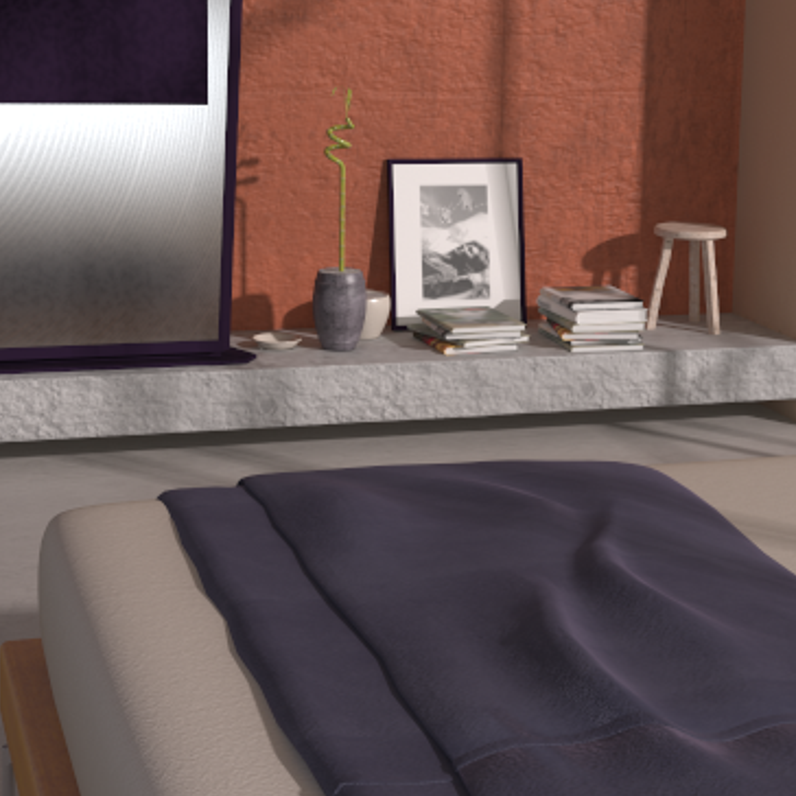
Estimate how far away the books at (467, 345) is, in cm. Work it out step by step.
Edges: (415, 336), (521, 342)
True span: about 33.4 cm
Apparent span = sqrt((521 - 415)^2 + (342 - 336)^2) = 106 px
Focal length: about 1940 px
Distance = focal length * true span / apparent span = 1940 * 33.4 / 106 = 611.3 cm
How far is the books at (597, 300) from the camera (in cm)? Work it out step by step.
Edges: (538, 301), (642, 301)
True span: about 33.1 cm
Apparent span = 642 - 538 = 104 px
Distance = focal length * true span / apparent span = 1940 * 33.1 / 104 = 617.4 cm
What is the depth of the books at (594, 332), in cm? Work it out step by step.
Edges: (548, 328), (642, 339)
True span: about 30.2 cm
Apparent span = sqrt((642 - 548)^2 + (339 - 328)^2) = 95 px
Distance = focal length * true span / apparent span = 1940 * 30.2 / 95 = 616.7 cm
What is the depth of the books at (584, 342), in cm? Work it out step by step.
Edges: (540, 335), (643, 342)
True span: about 33.0 cm
Apparent span = sqrt((643 - 540)^2 + (342 - 335)^2) = 103 px
Distance = focal length * true span / apparent span = 1940 * 33.0 / 103 = 621.6 cm
